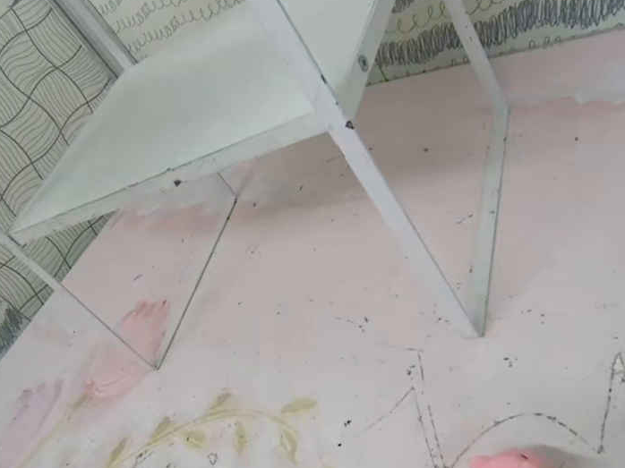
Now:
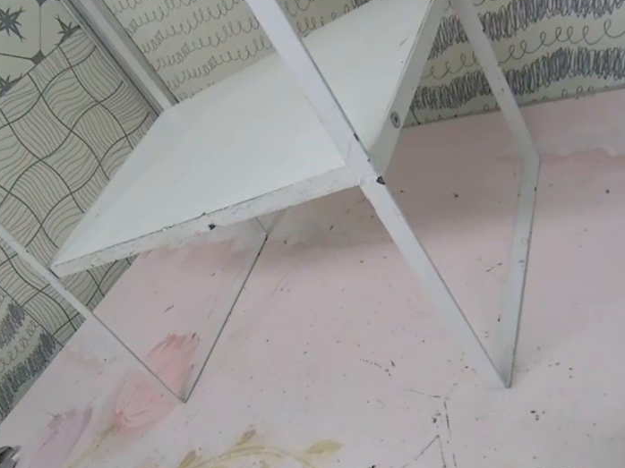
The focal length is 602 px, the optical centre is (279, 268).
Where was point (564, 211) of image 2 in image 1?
[534, 160]
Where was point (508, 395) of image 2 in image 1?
[481, 344]
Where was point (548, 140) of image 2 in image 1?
[516, 90]
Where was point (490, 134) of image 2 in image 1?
[458, 87]
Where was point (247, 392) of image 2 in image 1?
[220, 355]
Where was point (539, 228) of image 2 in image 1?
[509, 178]
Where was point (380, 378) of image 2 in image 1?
[354, 335]
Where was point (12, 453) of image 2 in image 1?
out of view
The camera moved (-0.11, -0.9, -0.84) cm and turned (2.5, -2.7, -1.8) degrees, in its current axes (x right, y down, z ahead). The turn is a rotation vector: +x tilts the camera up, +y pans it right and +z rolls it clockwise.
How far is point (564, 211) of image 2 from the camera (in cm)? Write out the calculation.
Match in image 1: (534, 160)
Lens distortion: small, but non-square pixels can throw off triangulation
Depth by eye ≈ 41.6 cm
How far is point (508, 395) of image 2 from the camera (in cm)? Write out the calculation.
Match in image 1: (481, 344)
Lens distortion: small, but non-square pixels can throw off triangulation
Depth by eye ≈ 34.4 cm
